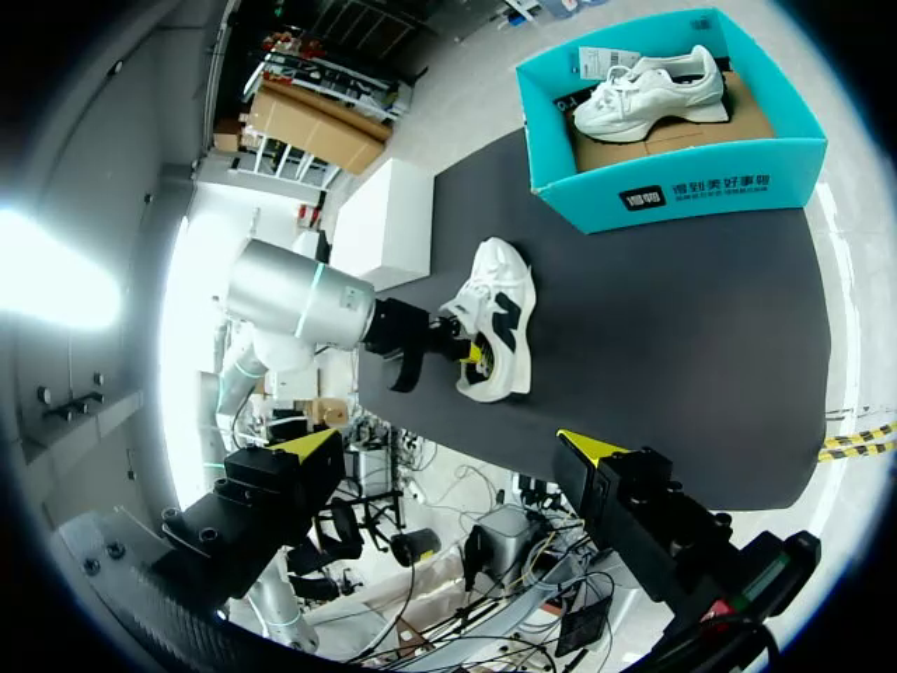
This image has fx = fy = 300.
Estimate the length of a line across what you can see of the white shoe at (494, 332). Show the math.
Actual span: about 26.2 cm
Opposite edges: (478, 248), (507, 395)
Apparent span = sqrt((507 - 478)^2 + (395 - 248)^2) = 150 px
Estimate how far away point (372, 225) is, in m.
0.697
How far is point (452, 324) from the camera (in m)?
0.418
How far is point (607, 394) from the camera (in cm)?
38.6
